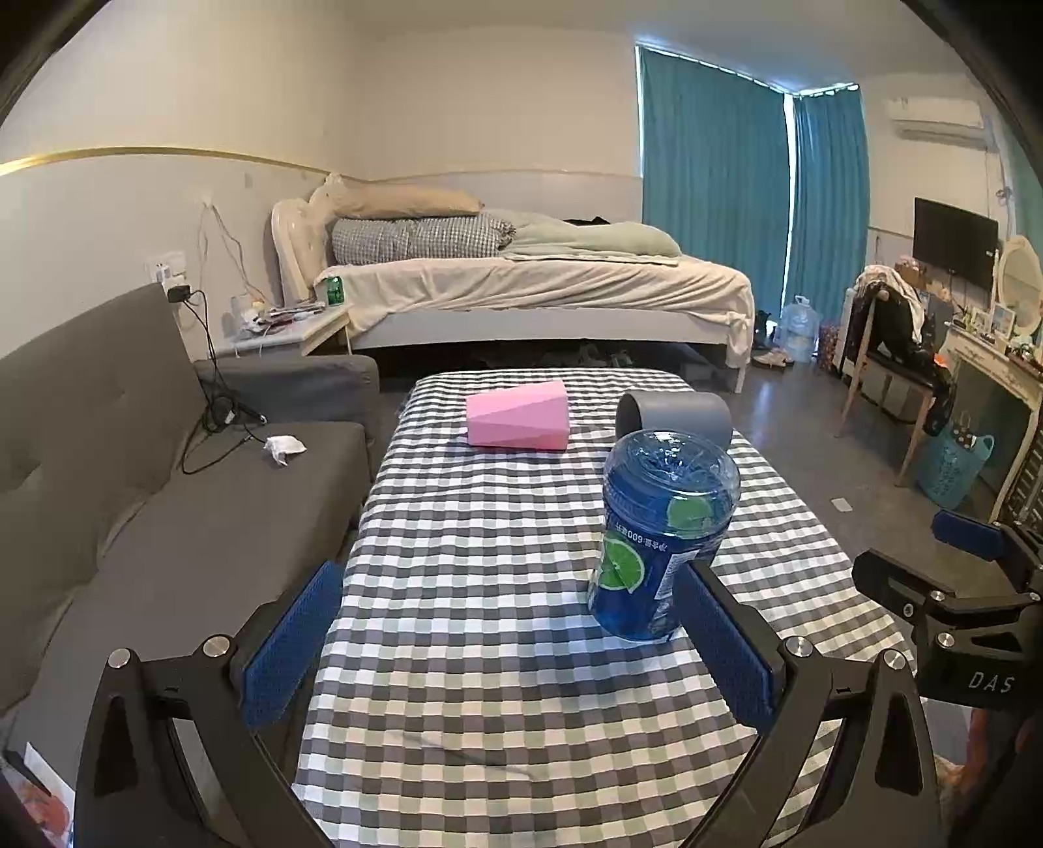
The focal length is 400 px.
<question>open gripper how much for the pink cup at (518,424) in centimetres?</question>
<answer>The width across the pink cup at (518,424) works out to 5.8 centimeters.</answer>
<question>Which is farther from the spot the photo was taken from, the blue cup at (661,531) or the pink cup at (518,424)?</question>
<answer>For the blue cup at (661,531) versus the pink cup at (518,424), the deeper object is the pink cup.</answer>
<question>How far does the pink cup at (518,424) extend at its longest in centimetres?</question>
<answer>Physically, the pink cup at (518,424) is about 9.5 centimeters in length.</answer>
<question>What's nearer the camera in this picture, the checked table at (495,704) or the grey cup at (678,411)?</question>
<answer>Between the grey cup at (678,411) and the checked table at (495,704), the nearer to the camera turns out to be the checked table.</answer>
